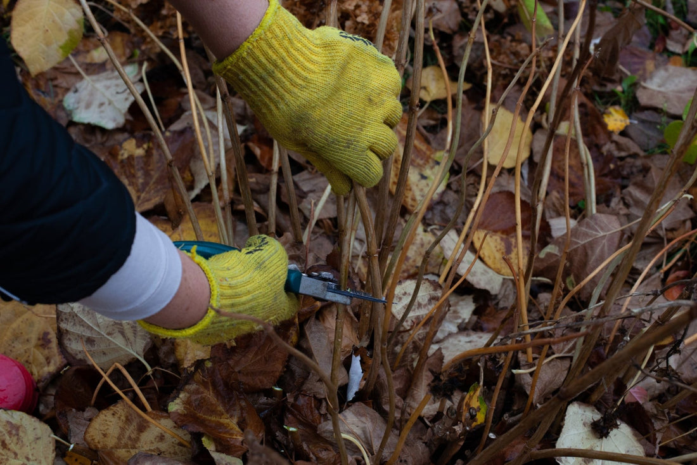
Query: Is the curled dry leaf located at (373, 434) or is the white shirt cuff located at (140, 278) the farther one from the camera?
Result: curled dry leaf
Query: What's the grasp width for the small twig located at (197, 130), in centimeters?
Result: 0.5
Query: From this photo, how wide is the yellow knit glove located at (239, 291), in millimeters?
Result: 100
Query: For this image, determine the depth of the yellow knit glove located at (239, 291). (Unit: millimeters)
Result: 637
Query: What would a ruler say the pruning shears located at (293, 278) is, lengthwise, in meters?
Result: 0.206
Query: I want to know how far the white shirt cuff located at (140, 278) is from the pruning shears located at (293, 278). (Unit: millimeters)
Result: 160
